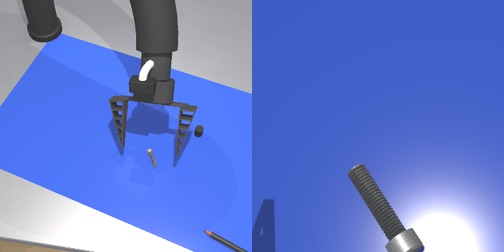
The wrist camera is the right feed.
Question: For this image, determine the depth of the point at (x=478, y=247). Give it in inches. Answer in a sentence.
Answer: The z-distance from the camera to the point at (x=478, y=247) is 6.9in.

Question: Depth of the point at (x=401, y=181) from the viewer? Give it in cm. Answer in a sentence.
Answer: In camera coordinates, the point at (x=401, y=181) has a depth of 19.0cm.

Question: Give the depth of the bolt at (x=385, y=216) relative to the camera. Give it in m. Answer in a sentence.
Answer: Relative to the camera, the bolt at (x=385, y=216) sits at a depth of 0.176m.

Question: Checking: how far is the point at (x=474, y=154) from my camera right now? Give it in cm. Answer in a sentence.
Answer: The point at (x=474, y=154) is at a depth of 18.9cm.

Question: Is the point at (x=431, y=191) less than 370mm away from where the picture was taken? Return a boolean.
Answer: true

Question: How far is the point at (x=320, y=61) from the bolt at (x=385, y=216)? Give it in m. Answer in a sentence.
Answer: The distance from the point at (x=320, y=61) to the bolt at (x=385, y=216) is 0.081m.

